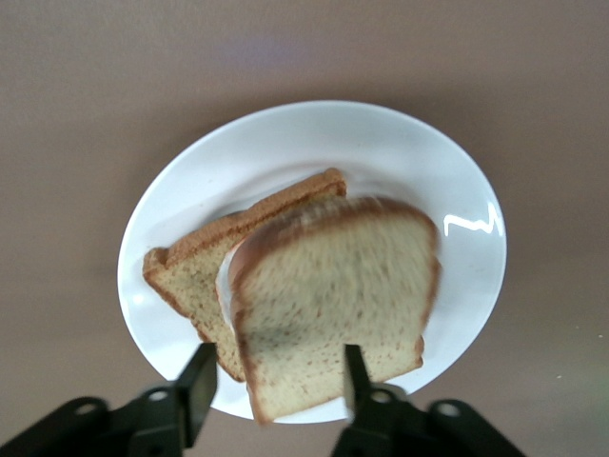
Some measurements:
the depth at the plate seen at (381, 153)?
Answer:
Around 18.7 cm.
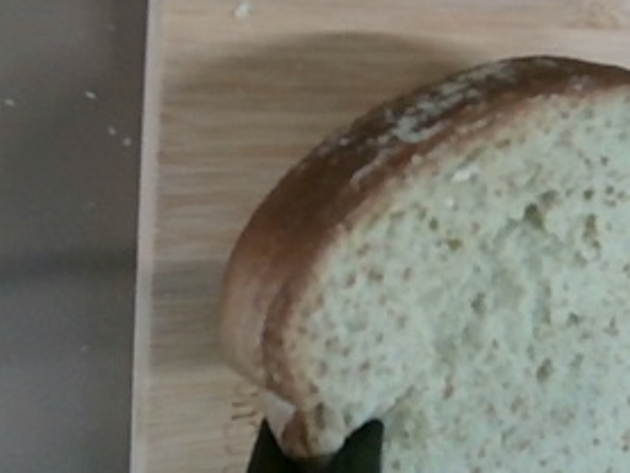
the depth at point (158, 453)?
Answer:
Around 23.2 cm.
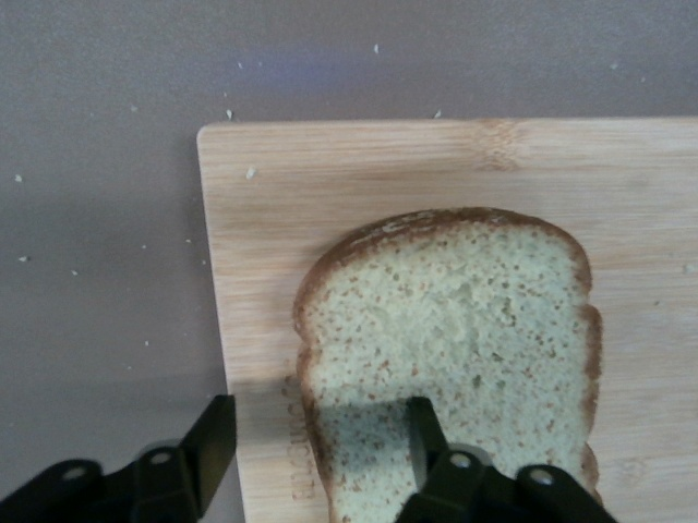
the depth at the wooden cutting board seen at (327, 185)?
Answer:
Around 14.1 cm.
